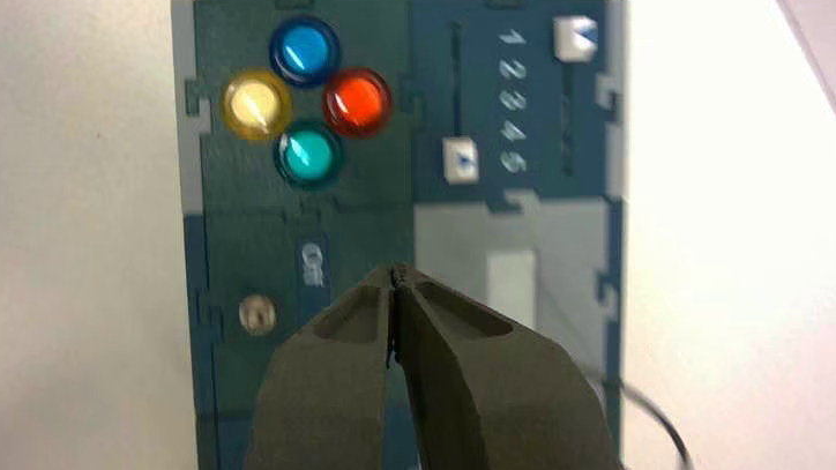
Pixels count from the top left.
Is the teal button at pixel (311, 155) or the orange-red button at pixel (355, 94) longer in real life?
the orange-red button

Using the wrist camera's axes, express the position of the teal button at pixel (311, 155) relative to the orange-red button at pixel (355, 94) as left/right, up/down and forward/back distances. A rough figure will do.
2 cm left / 3 cm down / 0 cm forward

